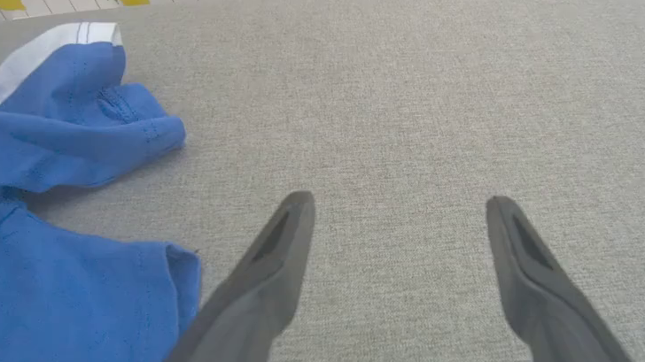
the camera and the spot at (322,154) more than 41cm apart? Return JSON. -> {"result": false}
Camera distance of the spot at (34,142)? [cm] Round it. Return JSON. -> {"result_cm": 22}
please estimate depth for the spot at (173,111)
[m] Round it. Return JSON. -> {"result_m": 0.28}
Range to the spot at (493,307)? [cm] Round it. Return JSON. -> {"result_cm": 18}
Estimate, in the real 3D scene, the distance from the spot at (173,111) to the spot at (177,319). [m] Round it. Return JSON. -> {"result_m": 0.14}
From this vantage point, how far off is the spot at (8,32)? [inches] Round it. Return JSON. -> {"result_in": 15}
